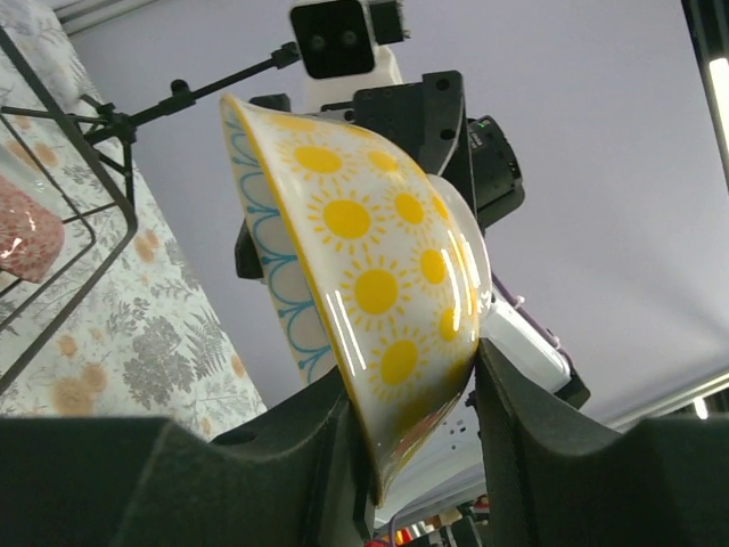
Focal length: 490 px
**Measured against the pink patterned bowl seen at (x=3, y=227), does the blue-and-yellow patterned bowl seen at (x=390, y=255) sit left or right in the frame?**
right

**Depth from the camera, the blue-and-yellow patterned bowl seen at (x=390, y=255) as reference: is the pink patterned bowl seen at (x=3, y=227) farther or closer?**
farther

